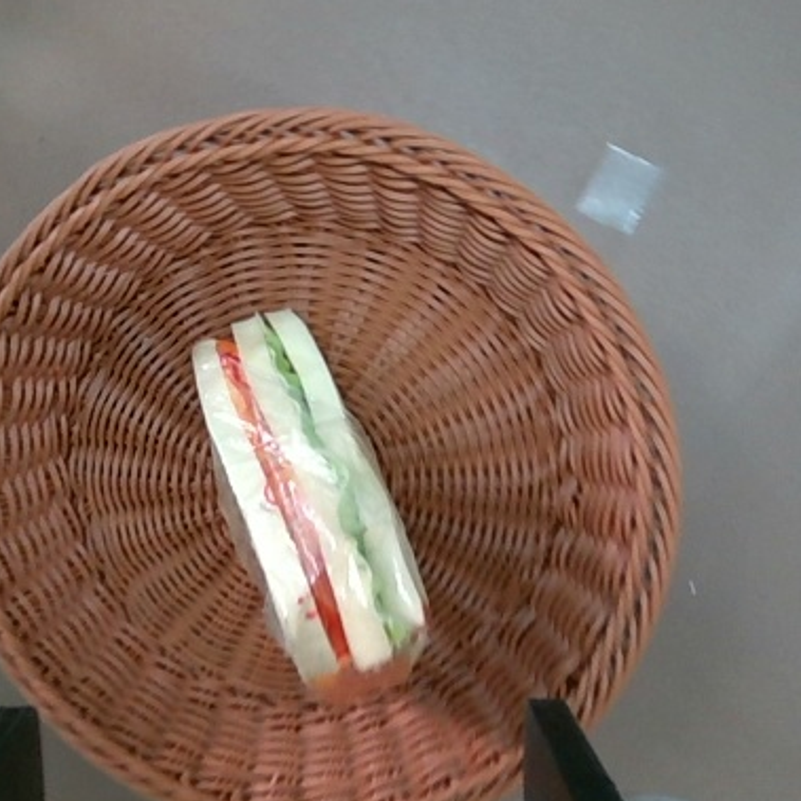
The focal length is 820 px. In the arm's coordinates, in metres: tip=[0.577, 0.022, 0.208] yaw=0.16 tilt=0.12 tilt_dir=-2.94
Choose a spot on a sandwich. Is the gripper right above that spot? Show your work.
Sandwich: pixel (301, 508)
Where the gripper would land: (342, 512)
Offset right in the picture ~ -0.015 m
Offset up in the picture ~ 0.001 m
Picture right, in the arm's axes = (cos(yaw), sin(yaw)) = (cos(0.16), sin(0.16)) = (0.987, 0.159)
Picture up, in the arm's axes = (-sin(yaw), cos(yaw)) = (-0.159, 0.987)
Move = offset right * picture right + offset up * picture up = -0.015 * (0.987, 0.159) + 0.001 * (-0.159, 0.987) = (-0.015, -0.001) m
New position = tip + move = (0.577, 0.022) + (-0.015, -0.001) = (0.562, 0.021) m
Length of the move = sqrt((-0.015)**2 + (-0.001)**2) = 0.015 m
Lined up (within 0.02 m)? 0.015 < 0.02, so yes
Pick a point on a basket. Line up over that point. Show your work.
Basket: pixel (79, 529)
Where the gripper would land: (342, 512)
Offset right in the picture ~ -0.133 m
Offset up in the picture ~ -0.036 m
Picture right, in the arm's axes = (cos(yaw), sin(yaw)) = (cos(0.16), sin(0.16)) = (0.987, 0.159)
Picture up, in the arm's axes = (-sin(yaw), cos(yaw)) = (-0.159, 0.987)
Move = offset right * picture right + offset up * picture up = -0.133 * (0.987, 0.159) + (-0.036) * (-0.159, 0.987) = (-0.126, -0.057) m
New position = tip + move = (0.577, 0.022) + (-0.126, -0.057) = (0.451, -0.035) m
Length of the move = sqrt((-0.126)**2 + (-0.057)**2) = 0.138 m
Lined up already (within 0.02 m)? 0.138 >= 0.02, so no
